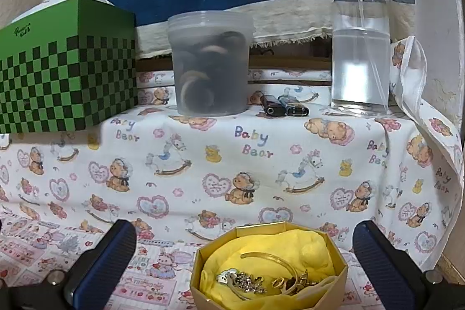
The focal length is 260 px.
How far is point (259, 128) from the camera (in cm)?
23.3
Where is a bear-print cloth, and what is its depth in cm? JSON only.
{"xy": [247, 158], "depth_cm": 23.8}
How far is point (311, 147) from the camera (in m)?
0.232
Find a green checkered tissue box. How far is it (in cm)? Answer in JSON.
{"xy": [63, 66], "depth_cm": 19.1}
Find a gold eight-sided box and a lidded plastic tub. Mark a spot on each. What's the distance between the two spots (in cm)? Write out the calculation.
Gold eight-sided box: pixel (268, 305), depth ≈ 14.5 cm
Lidded plastic tub: pixel (210, 62), depth ≈ 23.5 cm
Offset in the image plane ≈ 19.1 cm
Depth offset = 23.5 - 14.5 = 9.0 cm
Straight-line distance = sqrt(offset in the image plane^2 + depth offset^2) = sqrt(19.1^2 + 9.0^2) = 21.1 cm
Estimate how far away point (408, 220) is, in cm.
26.1
